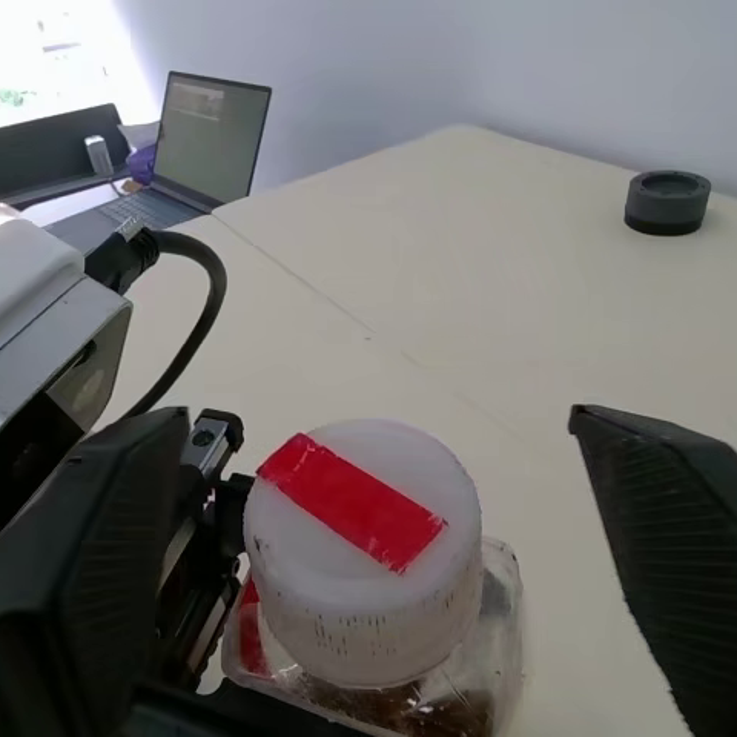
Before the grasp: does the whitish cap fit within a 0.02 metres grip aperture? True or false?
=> false
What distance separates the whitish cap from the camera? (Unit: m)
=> It's roughly 0.096 metres from the lens.
